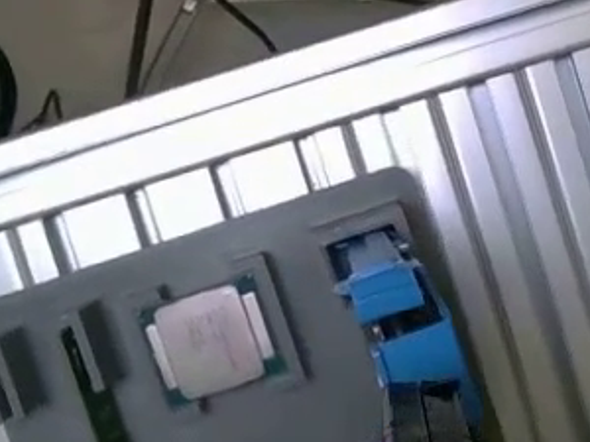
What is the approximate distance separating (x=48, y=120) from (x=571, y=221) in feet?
3.283

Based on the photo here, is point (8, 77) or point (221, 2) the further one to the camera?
point (8, 77)

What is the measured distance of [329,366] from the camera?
1.122 feet

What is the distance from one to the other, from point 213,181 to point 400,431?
0.218m

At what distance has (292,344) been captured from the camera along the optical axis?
1.094 feet

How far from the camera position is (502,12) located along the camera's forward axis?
0.331 metres

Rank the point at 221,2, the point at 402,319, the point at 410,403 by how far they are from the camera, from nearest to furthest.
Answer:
the point at 410,403, the point at 402,319, the point at 221,2

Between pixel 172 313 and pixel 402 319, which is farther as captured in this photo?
pixel 172 313

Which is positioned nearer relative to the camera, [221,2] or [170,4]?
[221,2]

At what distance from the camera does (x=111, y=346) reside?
13.60 inches

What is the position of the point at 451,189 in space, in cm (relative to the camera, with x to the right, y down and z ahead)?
(6.9, -1.4, 34.0)

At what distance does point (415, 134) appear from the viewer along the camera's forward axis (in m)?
0.340

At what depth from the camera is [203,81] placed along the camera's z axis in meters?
0.350

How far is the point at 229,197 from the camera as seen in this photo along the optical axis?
0.351 m

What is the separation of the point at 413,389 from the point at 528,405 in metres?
0.198

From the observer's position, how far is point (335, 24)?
111.3cm

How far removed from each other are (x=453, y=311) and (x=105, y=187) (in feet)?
0.536

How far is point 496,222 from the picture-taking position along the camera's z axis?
0.339m

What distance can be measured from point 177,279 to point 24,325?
70mm

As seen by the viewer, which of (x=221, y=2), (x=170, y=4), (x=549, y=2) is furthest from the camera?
(x=170, y=4)

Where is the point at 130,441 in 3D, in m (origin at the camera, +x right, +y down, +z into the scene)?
(-0.071, 0.096, 0.352)

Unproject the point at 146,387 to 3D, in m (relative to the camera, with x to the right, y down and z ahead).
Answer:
(-0.064, 0.073, 0.350)
